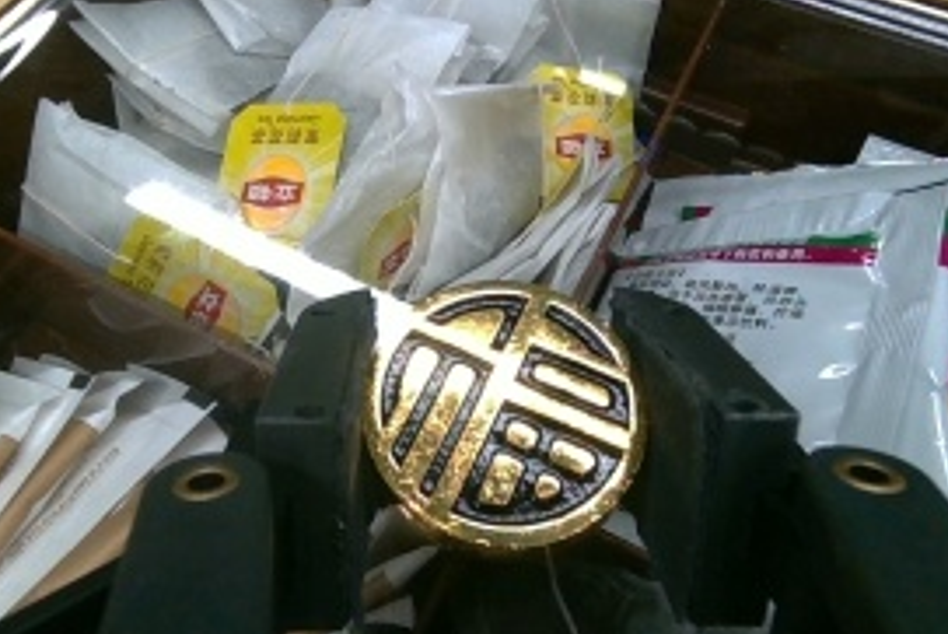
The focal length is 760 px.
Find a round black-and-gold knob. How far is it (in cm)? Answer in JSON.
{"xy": [505, 415], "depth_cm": 8.4}
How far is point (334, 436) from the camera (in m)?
0.07
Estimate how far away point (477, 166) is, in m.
0.15
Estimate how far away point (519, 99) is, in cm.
15.5
